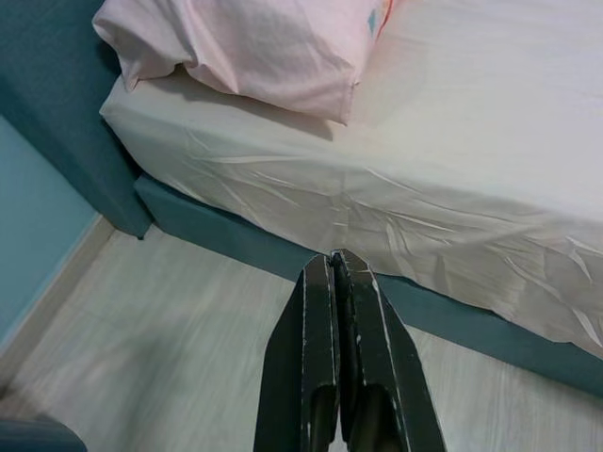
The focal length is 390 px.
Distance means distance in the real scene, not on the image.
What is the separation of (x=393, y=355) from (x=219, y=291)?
805 mm

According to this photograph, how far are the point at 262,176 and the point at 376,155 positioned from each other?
0.160 meters

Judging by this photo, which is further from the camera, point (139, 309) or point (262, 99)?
point (139, 309)

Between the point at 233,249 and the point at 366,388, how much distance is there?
0.761 meters

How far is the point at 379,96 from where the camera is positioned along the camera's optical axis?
0.519 m

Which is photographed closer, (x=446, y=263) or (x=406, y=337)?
(x=406, y=337)

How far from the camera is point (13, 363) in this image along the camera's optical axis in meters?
0.753

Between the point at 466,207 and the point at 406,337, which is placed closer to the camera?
the point at 406,337

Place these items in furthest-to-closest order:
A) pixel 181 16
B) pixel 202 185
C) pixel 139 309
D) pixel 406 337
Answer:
pixel 139 309 > pixel 202 185 > pixel 181 16 > pixel 406 337

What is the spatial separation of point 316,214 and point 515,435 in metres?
0.564

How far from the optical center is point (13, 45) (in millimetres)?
448

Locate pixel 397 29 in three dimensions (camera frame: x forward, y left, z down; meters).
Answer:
(0.589, -0.142, -0.307)

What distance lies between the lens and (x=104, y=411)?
2.488 feet

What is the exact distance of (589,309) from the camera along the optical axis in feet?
1.606

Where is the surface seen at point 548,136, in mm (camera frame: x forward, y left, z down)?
(472, -302, -113)

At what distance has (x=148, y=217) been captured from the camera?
2.810 ft

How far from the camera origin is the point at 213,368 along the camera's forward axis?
767 millimetres

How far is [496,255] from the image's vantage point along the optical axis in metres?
0.480

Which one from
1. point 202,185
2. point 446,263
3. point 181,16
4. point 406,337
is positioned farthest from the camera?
point 202,185

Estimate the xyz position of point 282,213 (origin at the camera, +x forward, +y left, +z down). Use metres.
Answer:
(0.581, 0.036, -0.020)

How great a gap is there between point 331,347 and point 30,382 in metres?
0.945

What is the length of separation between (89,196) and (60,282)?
0.663 ft

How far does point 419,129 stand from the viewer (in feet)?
1.602
